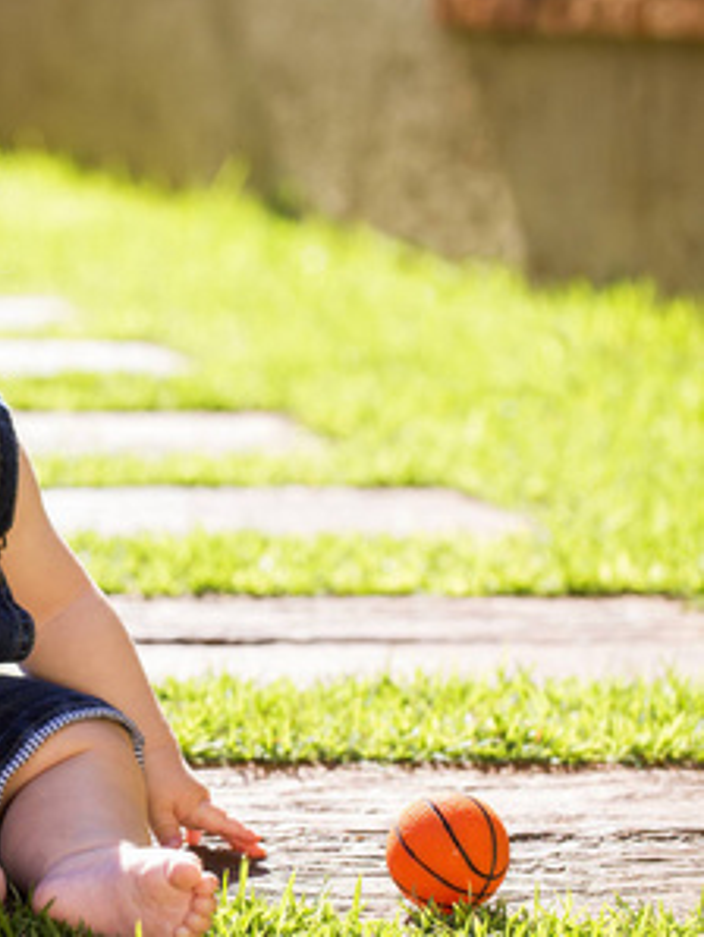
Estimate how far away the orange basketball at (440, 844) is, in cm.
323.7
